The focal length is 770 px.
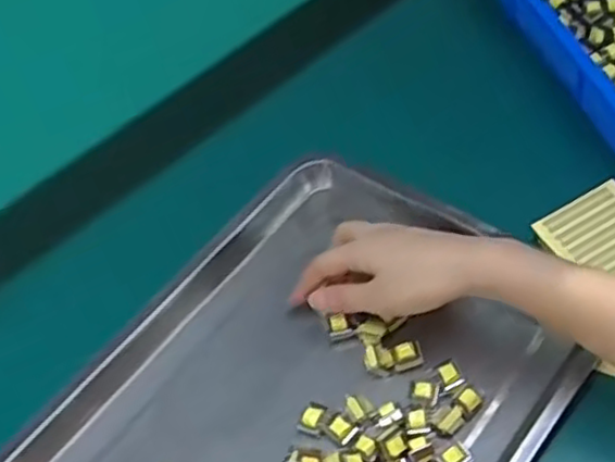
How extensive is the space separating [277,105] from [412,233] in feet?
2.162

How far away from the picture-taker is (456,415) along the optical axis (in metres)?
0.479

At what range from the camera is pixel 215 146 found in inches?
45.02

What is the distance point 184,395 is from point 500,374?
224 millimetres

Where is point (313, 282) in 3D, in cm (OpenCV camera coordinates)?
(0.5, 3.6, 53.5)

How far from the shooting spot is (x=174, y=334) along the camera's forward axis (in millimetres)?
585

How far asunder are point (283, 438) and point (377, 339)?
0.305 feet

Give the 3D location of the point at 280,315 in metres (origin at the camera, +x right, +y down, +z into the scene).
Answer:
(-0.019, 0.063, 0.575)

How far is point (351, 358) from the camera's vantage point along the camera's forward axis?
0.539 m

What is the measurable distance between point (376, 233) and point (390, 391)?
0.106m

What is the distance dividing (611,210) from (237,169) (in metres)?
0.681

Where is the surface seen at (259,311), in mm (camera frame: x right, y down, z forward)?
(-35, 61, 582)

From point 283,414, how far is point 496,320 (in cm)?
16.4

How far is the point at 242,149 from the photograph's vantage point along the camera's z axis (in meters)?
1.149

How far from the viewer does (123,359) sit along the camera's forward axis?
0.581 metres

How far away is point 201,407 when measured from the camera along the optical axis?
0.550m

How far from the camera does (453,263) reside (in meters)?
0.463

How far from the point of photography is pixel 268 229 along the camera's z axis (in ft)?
2.040
